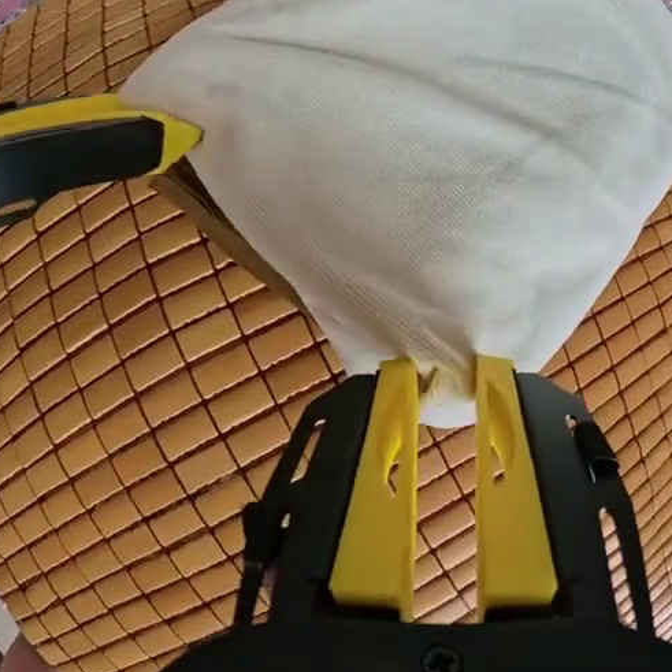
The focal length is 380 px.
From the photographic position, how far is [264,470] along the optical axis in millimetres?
235

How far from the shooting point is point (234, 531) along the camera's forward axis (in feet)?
0.76

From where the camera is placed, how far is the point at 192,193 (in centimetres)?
20.8

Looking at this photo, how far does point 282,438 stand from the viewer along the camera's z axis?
237mm
